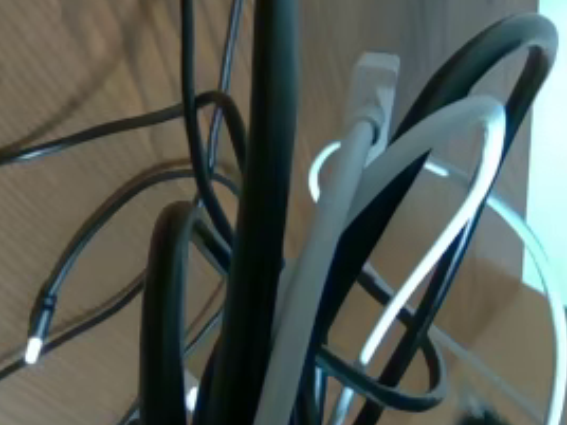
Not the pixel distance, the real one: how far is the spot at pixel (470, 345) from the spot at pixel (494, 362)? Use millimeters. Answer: 37 millimeters
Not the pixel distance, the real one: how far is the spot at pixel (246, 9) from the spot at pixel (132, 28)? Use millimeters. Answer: 71 millimeters
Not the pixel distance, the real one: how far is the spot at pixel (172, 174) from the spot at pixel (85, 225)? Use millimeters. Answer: 56 millimeters
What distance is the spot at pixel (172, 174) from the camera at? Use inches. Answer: 14.3 inches
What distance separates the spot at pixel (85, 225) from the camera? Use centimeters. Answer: 33.4 centimeters
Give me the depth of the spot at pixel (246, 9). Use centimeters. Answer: 34.5 centimeters
